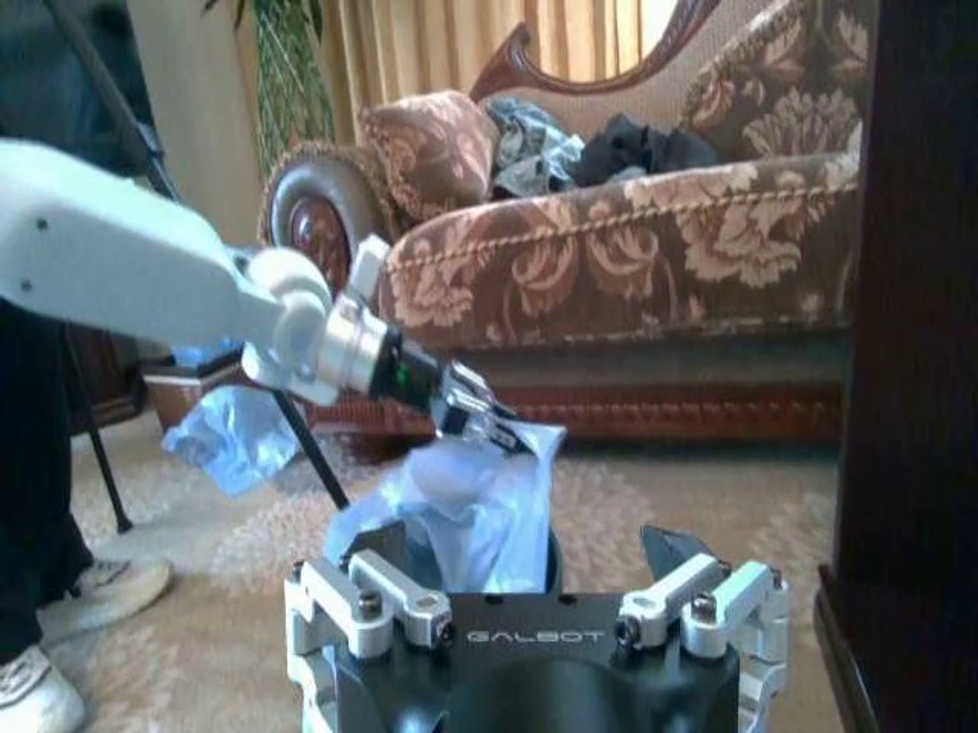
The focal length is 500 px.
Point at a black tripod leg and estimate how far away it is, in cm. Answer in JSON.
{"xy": [124, 526], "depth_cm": 122.7}
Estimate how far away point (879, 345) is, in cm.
58.6
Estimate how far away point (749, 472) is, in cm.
103.6
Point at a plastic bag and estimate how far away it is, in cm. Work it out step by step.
Location: (236, 435)
Edge pixels: (199, 402), (270, 476)
Size in pixels = sqrt((270 - 199)^2 + (476 - 402)^2) = 103 px
Physical size: about 30.4 cm
Distance = focal length * physical size / size in pixels = 500 * 30.4 / 103 = 147.6 cm
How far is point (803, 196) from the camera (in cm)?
83.5
